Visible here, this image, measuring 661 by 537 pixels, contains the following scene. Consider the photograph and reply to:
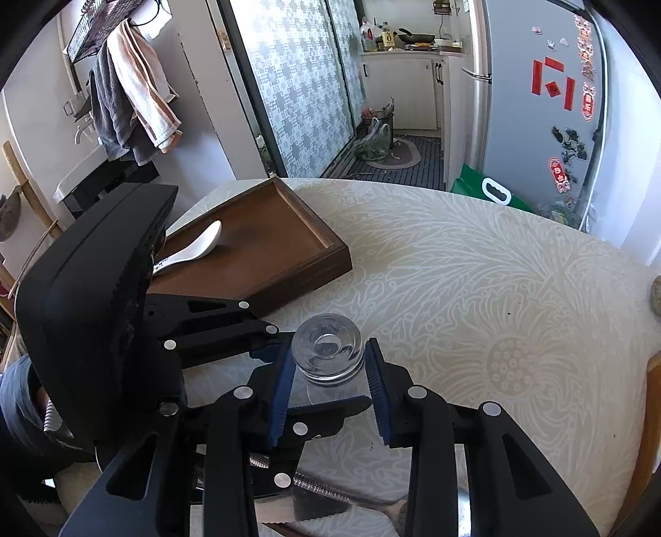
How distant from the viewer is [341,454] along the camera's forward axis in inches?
5.16

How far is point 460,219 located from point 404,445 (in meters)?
0.24

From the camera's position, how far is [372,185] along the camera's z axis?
1.008ft

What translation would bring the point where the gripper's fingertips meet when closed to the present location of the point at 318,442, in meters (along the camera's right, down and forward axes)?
(-0.008, 0.069, 0.009)

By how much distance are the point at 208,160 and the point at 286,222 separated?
56.1cm

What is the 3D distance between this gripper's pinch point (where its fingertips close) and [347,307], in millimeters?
74

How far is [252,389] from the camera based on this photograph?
3.17 inches

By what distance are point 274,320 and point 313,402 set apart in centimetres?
7.9

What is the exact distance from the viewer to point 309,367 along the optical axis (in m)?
0.11

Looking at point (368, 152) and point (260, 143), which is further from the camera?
point (368, 152)

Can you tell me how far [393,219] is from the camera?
0.26 metres

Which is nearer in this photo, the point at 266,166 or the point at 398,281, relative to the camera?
the point at 398,281

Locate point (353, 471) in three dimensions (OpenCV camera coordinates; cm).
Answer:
(1.5, 11.8, 12.2)

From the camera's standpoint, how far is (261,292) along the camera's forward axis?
0.635 ft

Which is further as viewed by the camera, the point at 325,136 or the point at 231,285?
the point at 325,136

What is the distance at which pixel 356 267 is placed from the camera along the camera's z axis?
0.742 ft

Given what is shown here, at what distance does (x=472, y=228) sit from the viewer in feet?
0.75

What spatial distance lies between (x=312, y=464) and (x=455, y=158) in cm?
121.9

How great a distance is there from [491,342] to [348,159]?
5.124 ft

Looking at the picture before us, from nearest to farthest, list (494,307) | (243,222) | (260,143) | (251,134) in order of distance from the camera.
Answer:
(494,307) < (243,222) < (251,134) < (260,143)

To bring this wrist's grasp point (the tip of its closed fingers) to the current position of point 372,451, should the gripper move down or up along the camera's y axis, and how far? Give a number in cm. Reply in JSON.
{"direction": "down", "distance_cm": 7.0}

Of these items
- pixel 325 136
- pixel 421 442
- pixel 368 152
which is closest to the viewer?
pixel 421 442

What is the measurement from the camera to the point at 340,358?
110 millimetres

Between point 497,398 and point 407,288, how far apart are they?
0.370 feet

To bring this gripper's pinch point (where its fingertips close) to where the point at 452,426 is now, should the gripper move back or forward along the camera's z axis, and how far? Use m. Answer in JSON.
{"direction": "back", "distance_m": 0.068}

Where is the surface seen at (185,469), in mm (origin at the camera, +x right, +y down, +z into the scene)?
(-42, 56, 49)

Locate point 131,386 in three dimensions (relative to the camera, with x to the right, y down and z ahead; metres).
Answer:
(-0.068, 0.037, 0.061)
